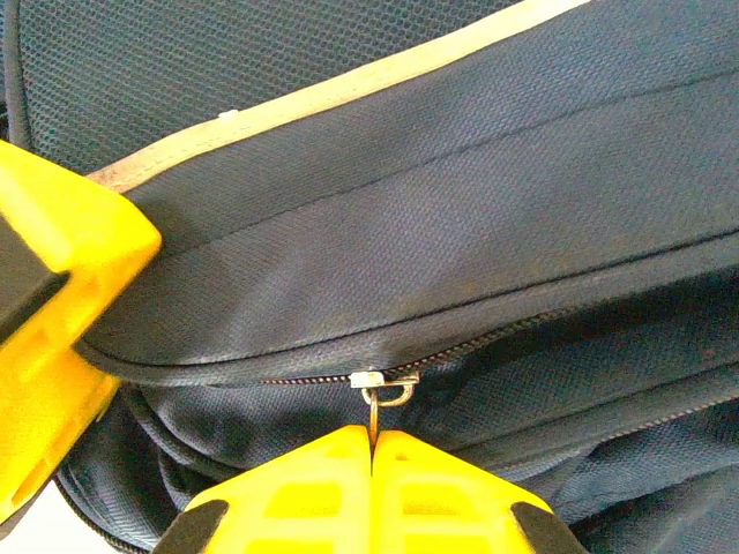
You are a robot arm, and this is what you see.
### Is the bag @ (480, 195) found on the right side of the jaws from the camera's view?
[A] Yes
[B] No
[A] Yes

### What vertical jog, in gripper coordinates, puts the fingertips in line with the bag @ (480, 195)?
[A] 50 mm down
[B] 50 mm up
[B] 50 mm up

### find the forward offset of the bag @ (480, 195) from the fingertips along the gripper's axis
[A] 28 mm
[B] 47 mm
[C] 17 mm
[C] 17 mm

